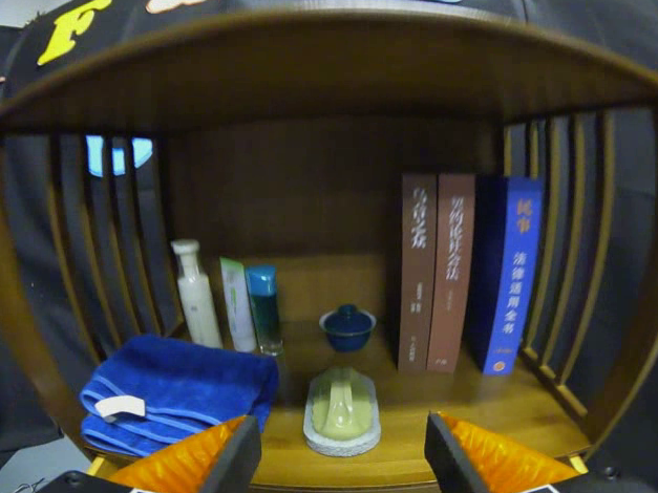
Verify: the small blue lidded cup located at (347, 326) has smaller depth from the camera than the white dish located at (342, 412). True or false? False.
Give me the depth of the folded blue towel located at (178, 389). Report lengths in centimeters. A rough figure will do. About 28 cm.
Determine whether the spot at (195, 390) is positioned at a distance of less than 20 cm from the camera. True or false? False.
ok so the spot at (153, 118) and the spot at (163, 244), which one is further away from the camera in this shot The spot at (163, 244).
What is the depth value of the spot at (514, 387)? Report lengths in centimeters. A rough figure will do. About 32 cm.
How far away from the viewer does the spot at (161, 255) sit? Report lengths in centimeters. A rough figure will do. About 50 cm.
